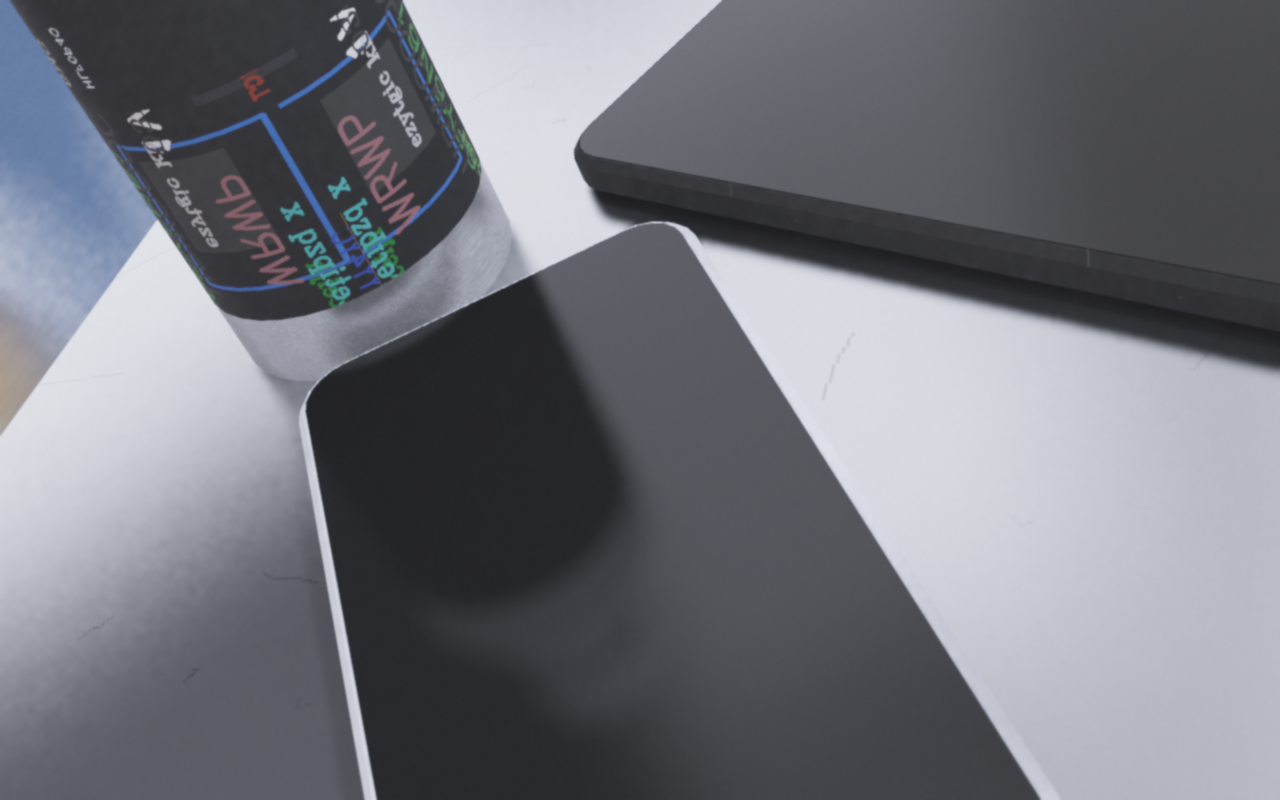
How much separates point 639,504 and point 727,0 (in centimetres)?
14.2

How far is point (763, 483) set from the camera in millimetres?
205

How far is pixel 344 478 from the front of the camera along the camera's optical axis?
0.237 m

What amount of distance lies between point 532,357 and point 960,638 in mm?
89

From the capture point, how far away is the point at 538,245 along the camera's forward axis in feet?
0.928

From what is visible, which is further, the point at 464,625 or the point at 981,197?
the point at 981,197

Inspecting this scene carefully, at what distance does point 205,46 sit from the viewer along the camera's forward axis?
230 mm

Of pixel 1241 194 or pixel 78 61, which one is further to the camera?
pixel 78 61

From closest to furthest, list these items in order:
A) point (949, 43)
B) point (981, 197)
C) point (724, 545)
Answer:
point (724, 545)
point (981, 197)
point (949, 43)

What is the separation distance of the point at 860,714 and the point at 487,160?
175 millimetres

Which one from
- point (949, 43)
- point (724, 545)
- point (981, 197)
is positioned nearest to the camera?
point (724, 545)

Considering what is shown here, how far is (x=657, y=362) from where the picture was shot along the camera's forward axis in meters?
0.232

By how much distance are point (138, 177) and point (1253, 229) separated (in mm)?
176

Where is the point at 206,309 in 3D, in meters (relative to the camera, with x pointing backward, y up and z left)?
(-0.308, 0.019, 0.089)

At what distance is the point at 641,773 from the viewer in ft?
0.579

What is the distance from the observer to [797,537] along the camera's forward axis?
0.195 meters

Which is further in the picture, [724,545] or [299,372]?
[299,372]

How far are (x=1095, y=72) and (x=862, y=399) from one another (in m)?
0.073

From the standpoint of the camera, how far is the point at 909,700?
0.171 meters

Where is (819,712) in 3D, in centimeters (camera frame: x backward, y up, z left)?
(-17.4, -3.6, -2.1)

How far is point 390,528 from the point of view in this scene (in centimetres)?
22.4

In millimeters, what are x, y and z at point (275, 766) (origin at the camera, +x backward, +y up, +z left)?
(-208, -51, 51)

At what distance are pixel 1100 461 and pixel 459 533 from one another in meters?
0.090
